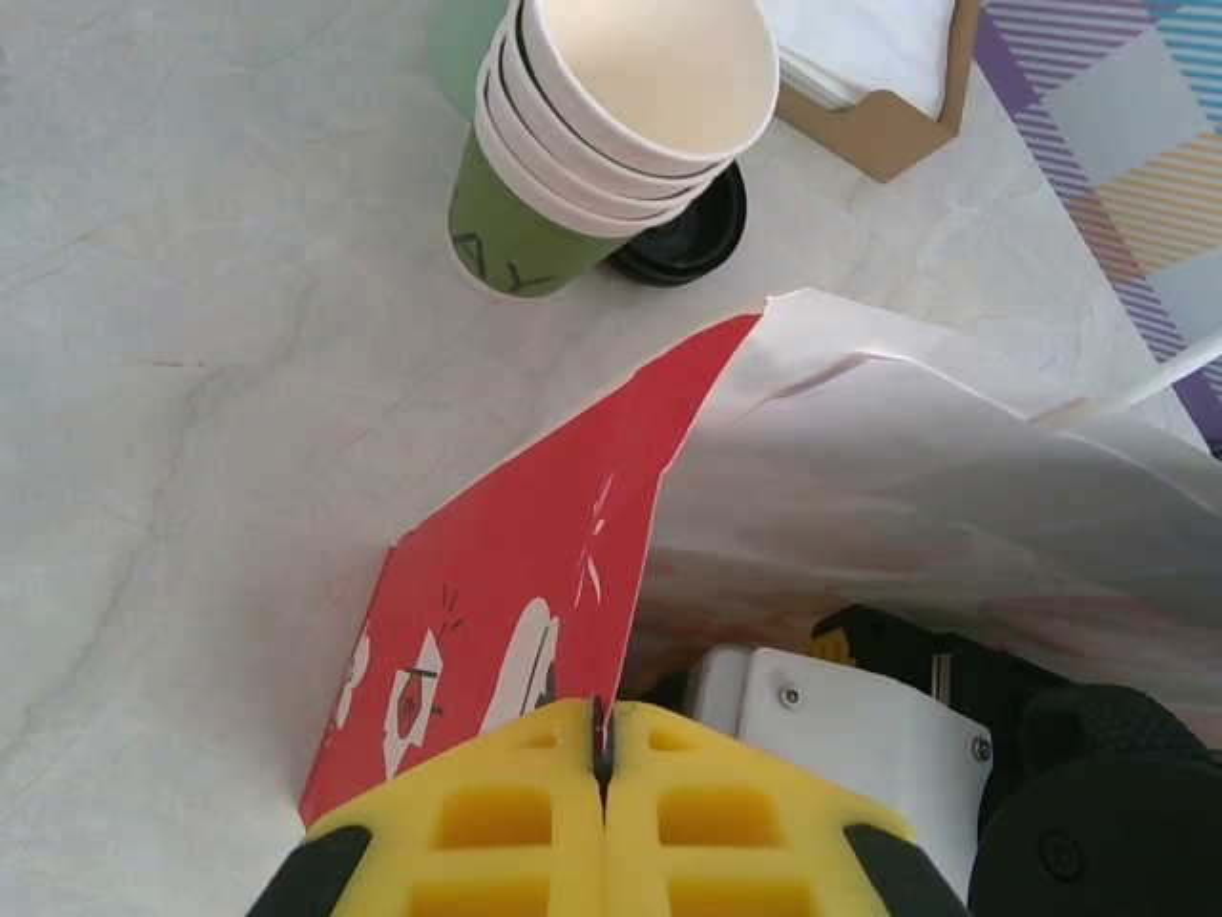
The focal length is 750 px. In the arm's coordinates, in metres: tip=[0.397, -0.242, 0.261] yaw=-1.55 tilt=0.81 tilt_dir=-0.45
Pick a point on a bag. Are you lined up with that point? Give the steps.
Bag: pixel (554, 574)
Where the gripper would land, going straight down: (370, 683)
Error right in the picture: about 0.001 m
Error up in the picture: about 0.023 m
Picture right, in the arm's axes = (cos(yaw), sin(yaw)) = (cos(-1.55), sin(-1.55)) = (0.021, -1.000)
Picture up, in the arm's axes = (-sin(yaw), cos(yaw)) = (1.000, 0.021)
Move = error right * picture right + error up * picture up = 0.001 * (0.021, -1.000) + 0.023 * (1.000, 0.021) = (0.023, -0.001) m
Target = tip + move = (0.397, -0.242) + (0.023, -0.001) = (0.420, -0.243) m
Distance to move = sqrt(0.023^2 + (-0.001)^2) = 0.023 m
Lined up (within 0.02 m)? 0.023 >= 0.02, so no
